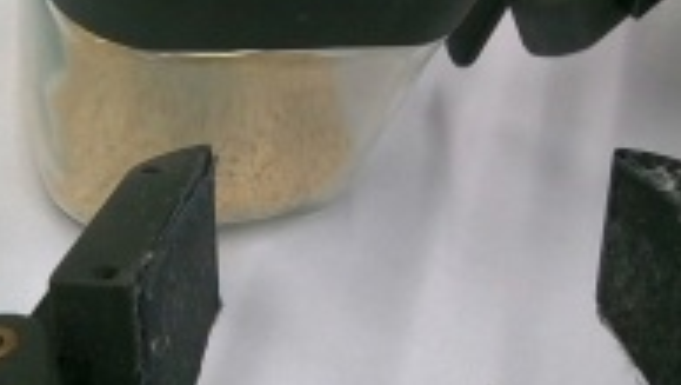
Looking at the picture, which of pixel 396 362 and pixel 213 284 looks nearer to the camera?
pixel 213 284

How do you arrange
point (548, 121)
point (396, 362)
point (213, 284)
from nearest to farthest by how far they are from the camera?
point (213, 284) < point (396, 362) < point (548, 121)

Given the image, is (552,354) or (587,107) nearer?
(552,354)

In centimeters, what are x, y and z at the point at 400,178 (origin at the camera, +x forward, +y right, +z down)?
(20.0, 1.5, -0.4)

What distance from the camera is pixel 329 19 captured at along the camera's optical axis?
117 mm

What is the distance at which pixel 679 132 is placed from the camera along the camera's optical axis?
241 mm

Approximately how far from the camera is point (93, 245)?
7.8 centimetres

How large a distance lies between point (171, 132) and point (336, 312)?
0.064 m

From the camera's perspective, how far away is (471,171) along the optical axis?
20.8 cm

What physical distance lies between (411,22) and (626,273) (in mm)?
52

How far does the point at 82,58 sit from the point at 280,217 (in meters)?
0.073

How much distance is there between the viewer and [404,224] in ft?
0.633

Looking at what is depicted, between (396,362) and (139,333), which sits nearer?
(139,333)

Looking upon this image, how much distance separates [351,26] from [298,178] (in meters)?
0.050

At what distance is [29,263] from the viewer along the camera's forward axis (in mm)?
159

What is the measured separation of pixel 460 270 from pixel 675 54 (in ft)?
0.411

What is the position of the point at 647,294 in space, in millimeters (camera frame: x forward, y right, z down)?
(92, 37, 12)

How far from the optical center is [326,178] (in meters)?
0.170

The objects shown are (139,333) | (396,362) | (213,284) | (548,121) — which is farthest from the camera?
(548,121)

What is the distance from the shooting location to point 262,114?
13.6 cm

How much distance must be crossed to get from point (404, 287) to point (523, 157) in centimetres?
5.9

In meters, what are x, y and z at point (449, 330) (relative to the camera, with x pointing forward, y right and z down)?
(0.182, 0.026, 0.033)

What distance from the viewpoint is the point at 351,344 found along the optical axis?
17.3 cm
